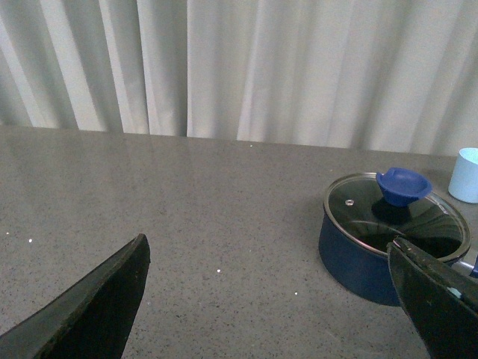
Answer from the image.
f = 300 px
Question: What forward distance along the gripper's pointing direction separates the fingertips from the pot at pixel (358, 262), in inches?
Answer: 6.9 inches

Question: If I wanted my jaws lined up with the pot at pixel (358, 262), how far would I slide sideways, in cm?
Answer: 13.1 centimeters to the right

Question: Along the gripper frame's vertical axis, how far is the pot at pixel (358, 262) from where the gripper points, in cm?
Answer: 18.0 centimeters down

